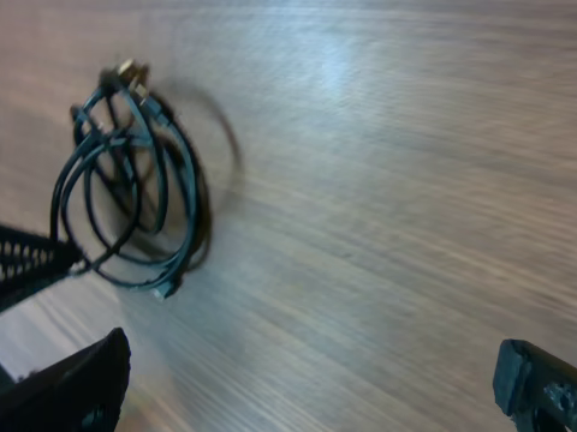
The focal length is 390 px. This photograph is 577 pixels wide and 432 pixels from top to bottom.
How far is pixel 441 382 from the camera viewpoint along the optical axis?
195 mm

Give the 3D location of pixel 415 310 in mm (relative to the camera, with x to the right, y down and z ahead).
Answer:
(66, 49, 198)

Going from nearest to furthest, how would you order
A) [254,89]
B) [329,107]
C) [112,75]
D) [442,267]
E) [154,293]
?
[442,267] → [329,107] → [254,89] → [112,75] → [154,293]

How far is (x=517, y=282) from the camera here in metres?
0.165

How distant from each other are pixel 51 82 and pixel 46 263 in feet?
0.630

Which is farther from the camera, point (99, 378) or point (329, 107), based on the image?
point (329, 107)

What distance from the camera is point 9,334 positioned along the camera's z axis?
590 mm

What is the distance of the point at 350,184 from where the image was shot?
208 mm

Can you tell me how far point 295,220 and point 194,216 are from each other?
0.087 meters

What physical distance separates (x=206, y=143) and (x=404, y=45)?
0.482 ft

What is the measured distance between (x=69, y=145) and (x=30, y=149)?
0.282ft

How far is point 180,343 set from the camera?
0.330m

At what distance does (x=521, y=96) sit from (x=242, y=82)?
156 mm

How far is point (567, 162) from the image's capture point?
14.7cm

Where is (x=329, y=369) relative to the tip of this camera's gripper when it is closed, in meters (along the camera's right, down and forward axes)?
(0.019, 0.060, 0.144)

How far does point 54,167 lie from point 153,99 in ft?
0.606

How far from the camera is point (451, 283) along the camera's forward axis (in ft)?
0.603

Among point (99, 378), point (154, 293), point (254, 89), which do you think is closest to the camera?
point (99, 378)

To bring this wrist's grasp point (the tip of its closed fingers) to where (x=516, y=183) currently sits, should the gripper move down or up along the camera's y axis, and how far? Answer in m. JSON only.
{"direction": "up", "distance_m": 0.049}

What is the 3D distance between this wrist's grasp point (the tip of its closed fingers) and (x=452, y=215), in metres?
0.114

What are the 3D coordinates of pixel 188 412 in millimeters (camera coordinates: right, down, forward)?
(-86, 169, 341)

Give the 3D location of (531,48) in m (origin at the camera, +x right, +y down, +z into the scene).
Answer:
(0.098, -0.067, 0.148)

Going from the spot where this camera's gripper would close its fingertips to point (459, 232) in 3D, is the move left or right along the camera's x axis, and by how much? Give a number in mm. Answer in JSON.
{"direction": "right", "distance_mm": 73}

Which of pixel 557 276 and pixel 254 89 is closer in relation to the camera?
pixel 557 276

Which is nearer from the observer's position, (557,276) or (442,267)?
(557,276)

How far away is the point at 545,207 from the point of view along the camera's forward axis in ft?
0.506

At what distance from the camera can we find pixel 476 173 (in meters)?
0.169
